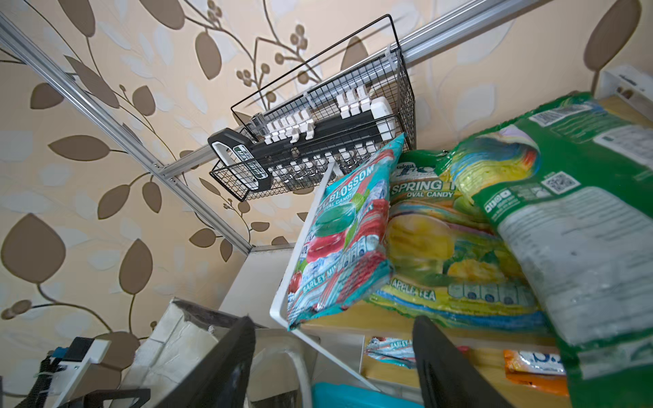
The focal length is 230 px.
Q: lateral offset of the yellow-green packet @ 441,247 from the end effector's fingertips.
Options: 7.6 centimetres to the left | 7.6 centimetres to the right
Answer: 7.6 centimetres to the right
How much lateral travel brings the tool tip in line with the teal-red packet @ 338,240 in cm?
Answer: 0.6 centimetres to the right
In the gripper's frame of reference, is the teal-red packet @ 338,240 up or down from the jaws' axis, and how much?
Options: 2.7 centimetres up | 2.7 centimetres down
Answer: 2.7 centimetres down
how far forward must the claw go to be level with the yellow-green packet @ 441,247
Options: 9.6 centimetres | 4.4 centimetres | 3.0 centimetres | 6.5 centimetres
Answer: 6.5 centimetres
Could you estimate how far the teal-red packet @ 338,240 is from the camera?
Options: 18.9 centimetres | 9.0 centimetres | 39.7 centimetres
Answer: 18.9 centimetres
